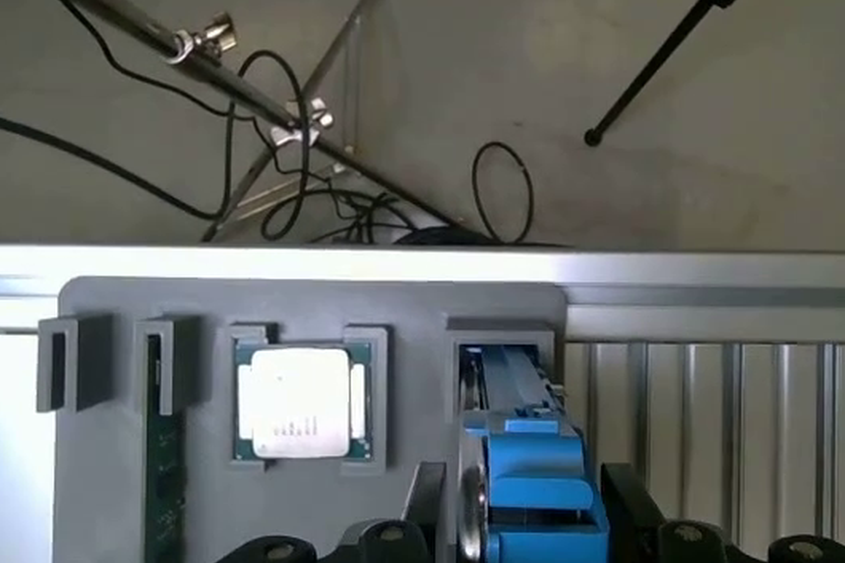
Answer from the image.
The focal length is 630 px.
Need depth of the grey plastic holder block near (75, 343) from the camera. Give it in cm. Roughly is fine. 23 cm.
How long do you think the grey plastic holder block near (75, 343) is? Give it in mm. 35 mm.
